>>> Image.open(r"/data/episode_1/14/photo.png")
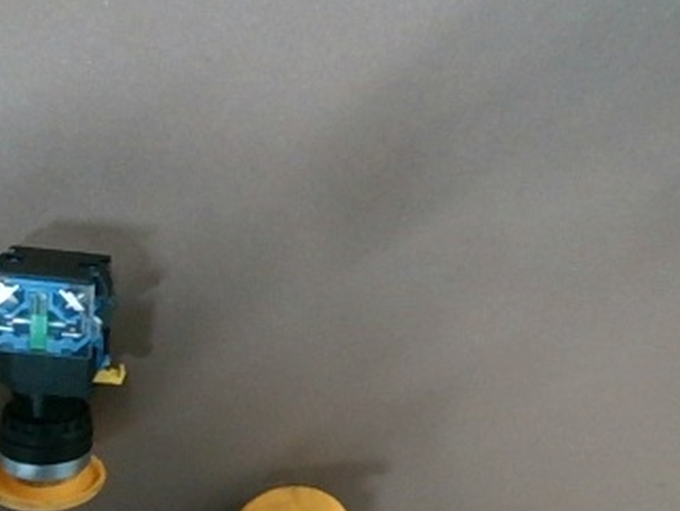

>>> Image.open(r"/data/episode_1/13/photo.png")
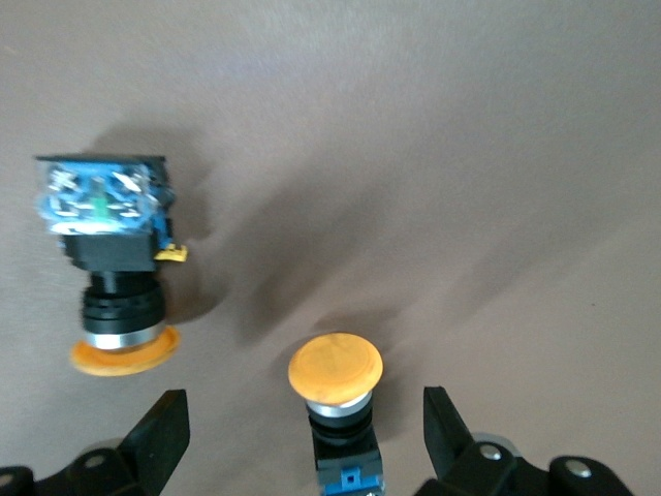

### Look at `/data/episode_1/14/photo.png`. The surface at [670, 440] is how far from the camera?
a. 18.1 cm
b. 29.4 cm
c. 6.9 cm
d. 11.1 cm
b.

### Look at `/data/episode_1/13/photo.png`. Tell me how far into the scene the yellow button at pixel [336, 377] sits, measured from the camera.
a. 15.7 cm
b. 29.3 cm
a.

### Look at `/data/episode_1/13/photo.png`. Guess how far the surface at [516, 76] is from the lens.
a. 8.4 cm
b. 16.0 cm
b.

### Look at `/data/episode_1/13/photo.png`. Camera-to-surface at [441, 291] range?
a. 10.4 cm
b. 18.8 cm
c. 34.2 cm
b.

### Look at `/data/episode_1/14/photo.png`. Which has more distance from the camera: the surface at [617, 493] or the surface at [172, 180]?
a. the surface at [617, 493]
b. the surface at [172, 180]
a.

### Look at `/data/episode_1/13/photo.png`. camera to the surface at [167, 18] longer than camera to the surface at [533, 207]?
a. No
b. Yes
a.

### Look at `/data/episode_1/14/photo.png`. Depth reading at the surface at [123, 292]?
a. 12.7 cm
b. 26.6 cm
b.

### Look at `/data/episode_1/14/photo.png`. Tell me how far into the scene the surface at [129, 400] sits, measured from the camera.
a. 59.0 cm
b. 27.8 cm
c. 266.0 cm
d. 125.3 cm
b.

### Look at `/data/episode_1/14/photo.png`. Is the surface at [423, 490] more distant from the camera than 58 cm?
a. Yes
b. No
b.

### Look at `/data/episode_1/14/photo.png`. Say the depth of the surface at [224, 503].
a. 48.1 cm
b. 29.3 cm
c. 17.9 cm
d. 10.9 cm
b.

